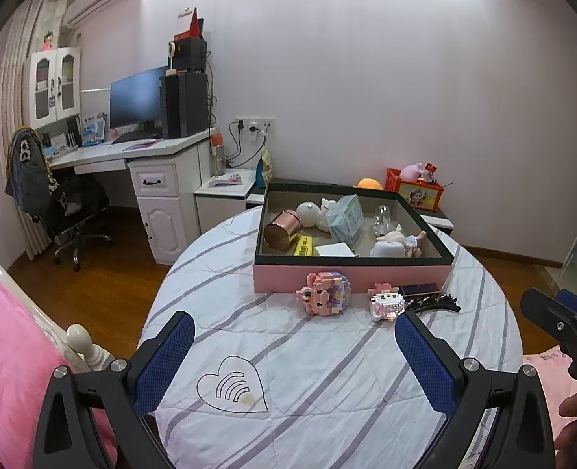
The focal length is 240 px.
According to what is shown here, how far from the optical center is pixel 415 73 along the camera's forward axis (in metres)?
1.062

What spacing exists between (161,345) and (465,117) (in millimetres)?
1778

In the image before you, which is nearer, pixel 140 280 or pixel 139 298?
pixel 139 298

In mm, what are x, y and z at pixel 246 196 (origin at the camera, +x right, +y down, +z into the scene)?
(-220, -197, 1240)

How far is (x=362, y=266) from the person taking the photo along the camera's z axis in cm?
28.3

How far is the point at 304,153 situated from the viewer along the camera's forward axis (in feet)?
4.713

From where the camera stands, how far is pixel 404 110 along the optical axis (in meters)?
1.201

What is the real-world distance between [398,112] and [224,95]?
1061mm

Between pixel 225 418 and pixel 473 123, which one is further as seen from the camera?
pixel 473 123

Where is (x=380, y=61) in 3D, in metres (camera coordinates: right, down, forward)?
(0.526, -1.008, 1.068)

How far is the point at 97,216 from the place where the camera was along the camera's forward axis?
4.962 feet

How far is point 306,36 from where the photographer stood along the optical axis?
104.9cm

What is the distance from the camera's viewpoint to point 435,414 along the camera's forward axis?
0.155m

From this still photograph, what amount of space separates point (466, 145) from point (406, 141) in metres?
0.466

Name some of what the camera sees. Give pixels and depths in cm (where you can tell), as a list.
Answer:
- pale doll (402,241)
- clear plastic case (345,217)
- white round toy (310,214): 40.5 cm
- copper cup (283,231): 35.2 cm
- dark flat strip (420,289): 29.6 cm
- shallow pink box (351,273): 28.7 cm

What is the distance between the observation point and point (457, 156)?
126.9cm

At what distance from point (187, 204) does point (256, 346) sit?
111.2 cm

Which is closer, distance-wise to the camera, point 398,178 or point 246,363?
point 246,363
